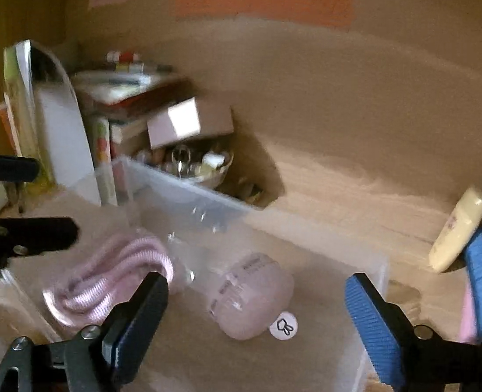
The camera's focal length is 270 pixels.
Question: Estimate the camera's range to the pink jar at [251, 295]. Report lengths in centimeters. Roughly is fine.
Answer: 16 cm

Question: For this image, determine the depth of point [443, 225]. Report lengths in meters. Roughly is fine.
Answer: 0.26 m

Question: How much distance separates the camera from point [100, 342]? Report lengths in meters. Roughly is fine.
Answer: 0.07 m

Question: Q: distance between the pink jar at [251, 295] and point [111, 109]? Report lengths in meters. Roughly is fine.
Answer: 0.22 m

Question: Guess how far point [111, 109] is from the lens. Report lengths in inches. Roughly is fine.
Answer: 10 in

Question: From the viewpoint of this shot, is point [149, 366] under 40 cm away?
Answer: Yes

